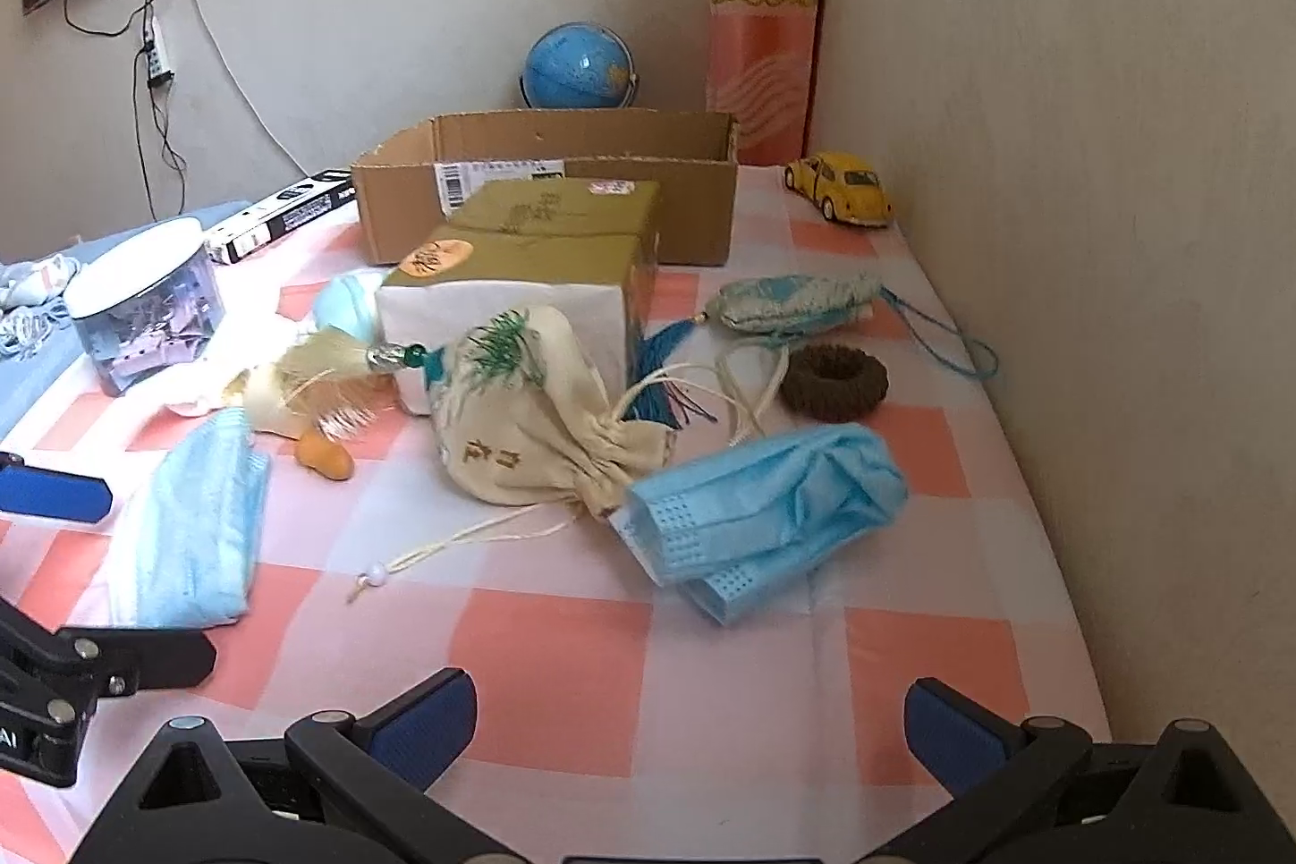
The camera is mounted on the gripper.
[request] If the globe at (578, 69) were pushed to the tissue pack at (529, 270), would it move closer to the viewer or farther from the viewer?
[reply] closer
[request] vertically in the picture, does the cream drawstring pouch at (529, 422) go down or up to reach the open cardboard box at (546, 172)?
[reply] up
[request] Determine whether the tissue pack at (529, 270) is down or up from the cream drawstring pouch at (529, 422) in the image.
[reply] up
